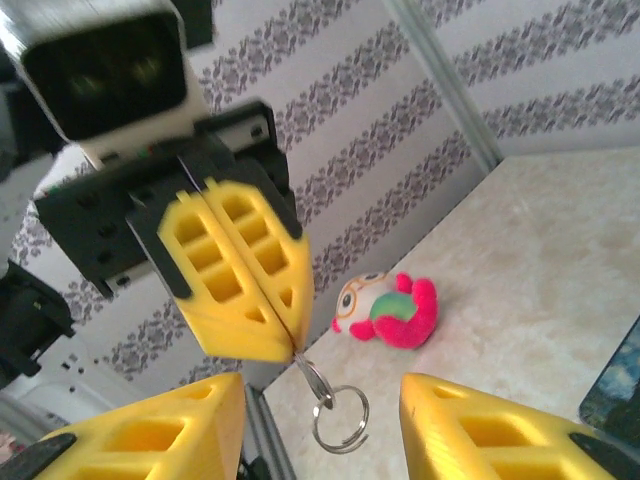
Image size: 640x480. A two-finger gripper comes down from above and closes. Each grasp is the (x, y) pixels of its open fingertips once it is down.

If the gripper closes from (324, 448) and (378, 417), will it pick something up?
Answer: Yes

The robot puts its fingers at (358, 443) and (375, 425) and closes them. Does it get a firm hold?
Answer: No

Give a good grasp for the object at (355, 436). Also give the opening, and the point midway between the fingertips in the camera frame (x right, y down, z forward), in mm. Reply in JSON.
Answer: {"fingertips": [[357, 425], [377, 446]], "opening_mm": 51, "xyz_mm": [59, 243, 497]}

